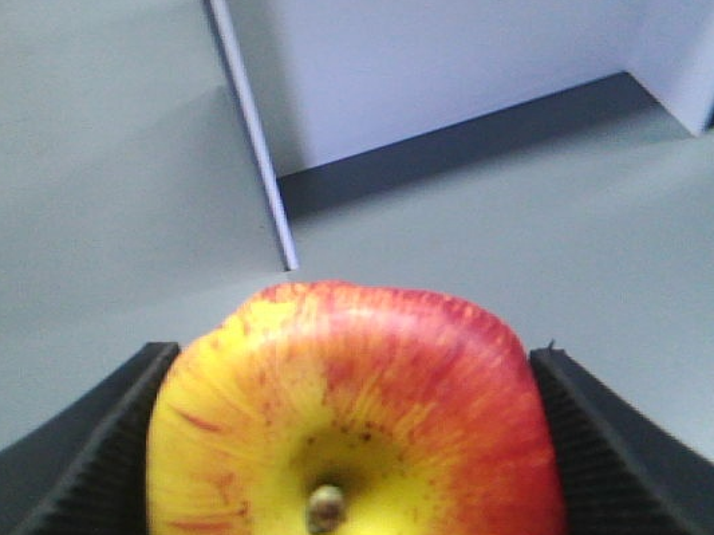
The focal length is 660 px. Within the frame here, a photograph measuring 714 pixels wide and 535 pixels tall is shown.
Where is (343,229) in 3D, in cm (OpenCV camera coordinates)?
(-3.3, -9.3, 163.1)

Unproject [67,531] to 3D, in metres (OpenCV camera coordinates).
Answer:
(-0.031, 0.028, 0.073)

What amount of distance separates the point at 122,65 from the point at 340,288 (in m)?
2.23

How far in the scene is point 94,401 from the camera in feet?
0.32

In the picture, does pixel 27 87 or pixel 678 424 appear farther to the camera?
pixel 27 87

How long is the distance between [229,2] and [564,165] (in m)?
0.93

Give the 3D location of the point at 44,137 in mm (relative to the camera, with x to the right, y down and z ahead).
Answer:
(-911, -381, 1929)

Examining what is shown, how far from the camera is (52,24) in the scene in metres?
2.27

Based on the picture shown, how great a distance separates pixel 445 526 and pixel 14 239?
184.7cm

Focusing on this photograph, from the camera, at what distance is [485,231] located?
158.5cm

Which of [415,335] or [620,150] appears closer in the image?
[415,335]

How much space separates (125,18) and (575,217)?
1663 millimetres

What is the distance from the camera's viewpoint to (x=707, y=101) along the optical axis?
1.64 m

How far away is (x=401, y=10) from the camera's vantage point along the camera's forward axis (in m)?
1.48

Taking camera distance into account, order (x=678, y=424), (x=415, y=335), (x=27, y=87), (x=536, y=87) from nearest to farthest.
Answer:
(x=415, y=335) < (x=678, y=424) < (x=536, y=87) < (x=27, y=87)

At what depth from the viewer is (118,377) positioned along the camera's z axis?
0.11m

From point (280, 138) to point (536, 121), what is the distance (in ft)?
2.29

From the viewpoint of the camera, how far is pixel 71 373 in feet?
4.80

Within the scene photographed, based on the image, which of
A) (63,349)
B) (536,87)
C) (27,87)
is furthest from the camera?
(27,87)

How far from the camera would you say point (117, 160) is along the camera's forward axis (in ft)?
6.05

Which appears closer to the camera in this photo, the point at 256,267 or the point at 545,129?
the point at 256,267

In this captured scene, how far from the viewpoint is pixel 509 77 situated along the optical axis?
1.75m

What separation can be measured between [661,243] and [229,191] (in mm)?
1062
